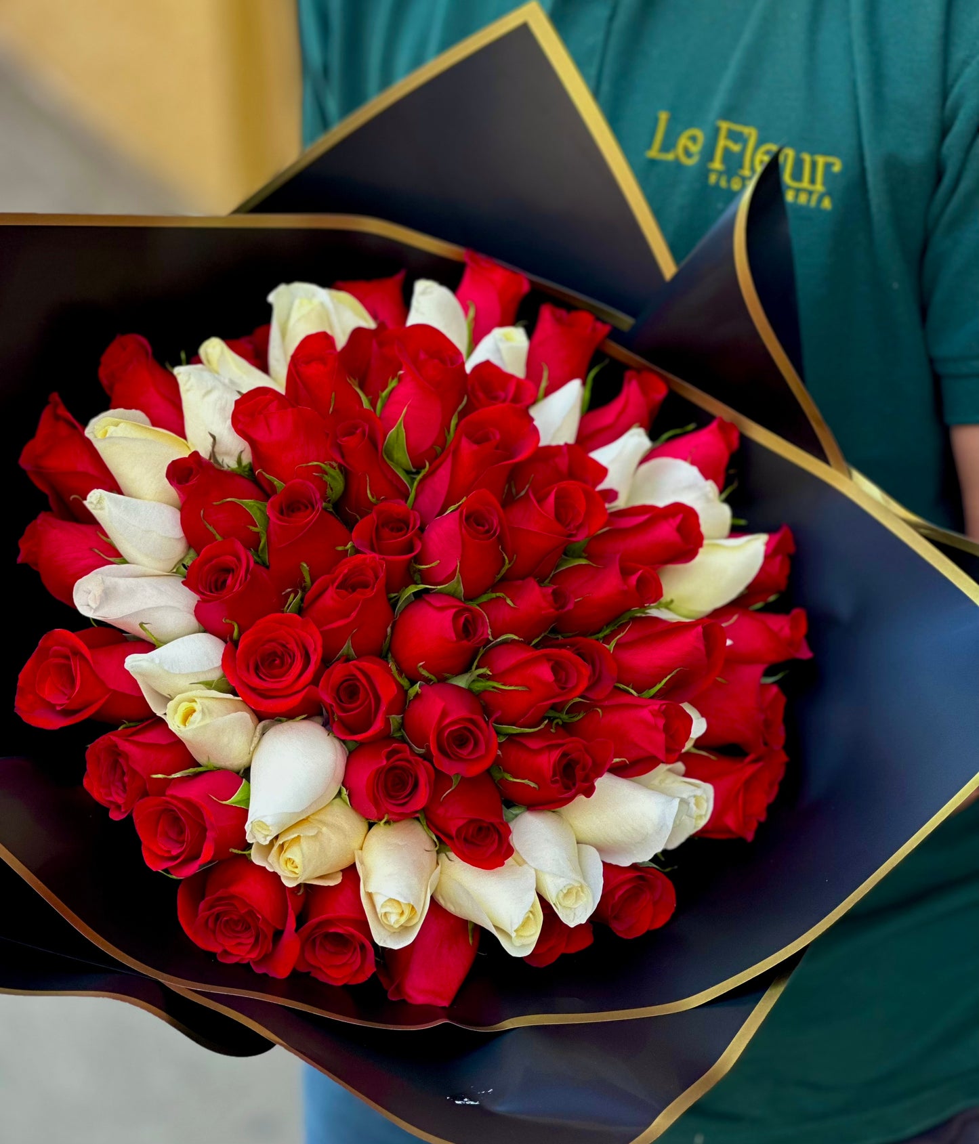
Prompt: How much is the distance from the white rose located at (621, 820) to the bouquet of roses located at (405, 632)? Use inches.
Response: 4.9 inches.

Prompt: Check whether the distance from the camera to the bouquet of roses exceeds 20 inches. Answer yes or no.
Response: Yes.

Prompt: Camera distance of the red rose located at (80, 680)? Use inches.
Response: 27.6 inches.

Prompt: How far does the white rose located at (621, 820) lie from the point of view of this shot? Use inches.
Response: 28.9 inches.

Prompt: Tell me how far into the scene the point at (242, 693) sits, measured from the camera. Use inches.
Response: 27.3 inches.

Prompt: need distance the red rose located at (80, 680) to the point at (556, 957)
Use inches.
Response: 9.5 inches.

Prompt: For this image, determine the depth of the point at (556, 957). Use inches.
Response: 29.7 inches.

